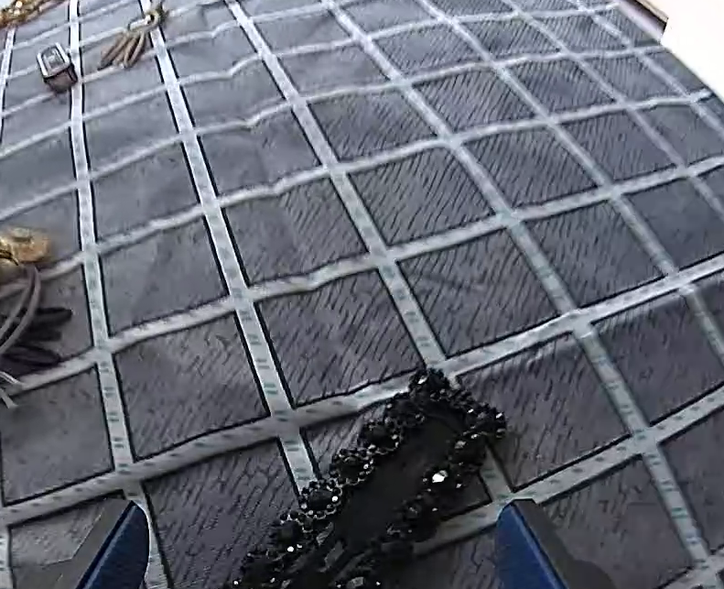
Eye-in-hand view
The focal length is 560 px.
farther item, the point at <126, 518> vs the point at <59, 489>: the point at <59, 489>
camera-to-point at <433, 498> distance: 12.0 cm
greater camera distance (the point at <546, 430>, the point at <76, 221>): the point at <76, 221>
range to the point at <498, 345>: 14.8 cm
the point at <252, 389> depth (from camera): 14.1 cm
